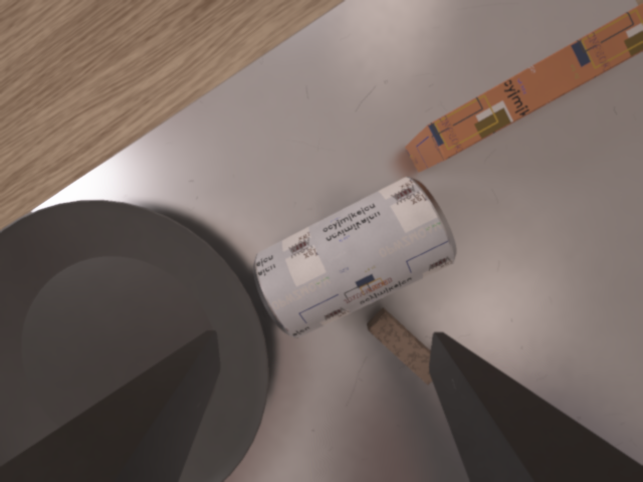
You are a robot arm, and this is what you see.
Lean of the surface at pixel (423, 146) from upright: 0 deg
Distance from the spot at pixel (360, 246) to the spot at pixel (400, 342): 10 cm
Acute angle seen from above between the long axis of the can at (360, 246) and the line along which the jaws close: 27 deg
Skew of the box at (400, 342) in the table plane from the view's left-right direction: 42 deg
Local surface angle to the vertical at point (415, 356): 90 deg
